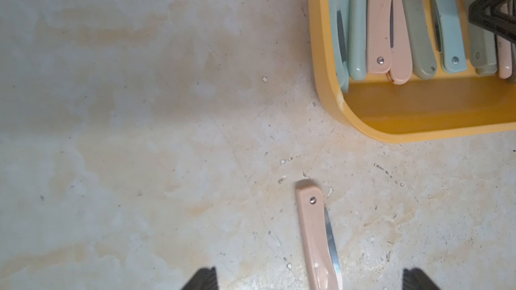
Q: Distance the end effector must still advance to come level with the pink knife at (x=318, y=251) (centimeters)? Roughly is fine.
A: 9
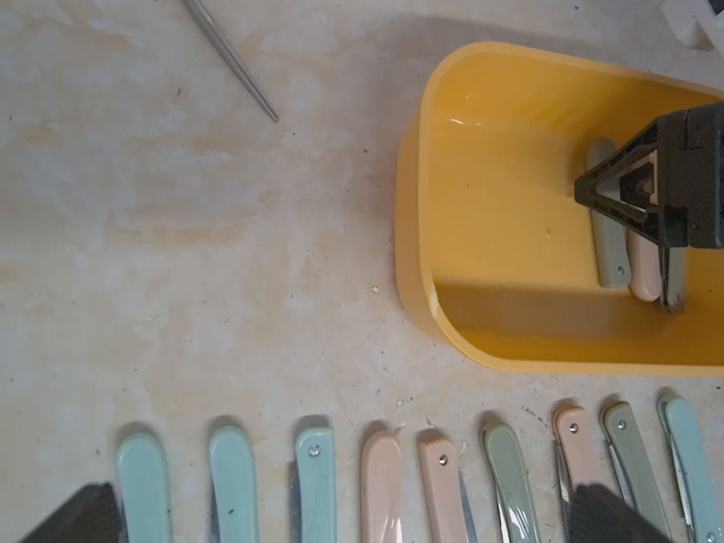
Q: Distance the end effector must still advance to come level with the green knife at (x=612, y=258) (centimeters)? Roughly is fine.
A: 21
